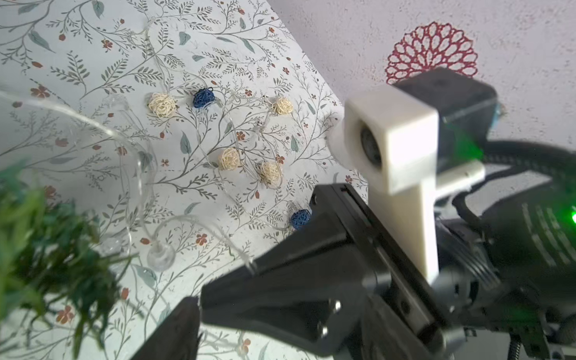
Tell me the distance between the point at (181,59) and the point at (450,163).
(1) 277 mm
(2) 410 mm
(2)
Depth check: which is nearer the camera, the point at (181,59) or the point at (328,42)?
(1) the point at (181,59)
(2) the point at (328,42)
(1)
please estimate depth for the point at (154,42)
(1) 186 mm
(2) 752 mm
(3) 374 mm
(3)
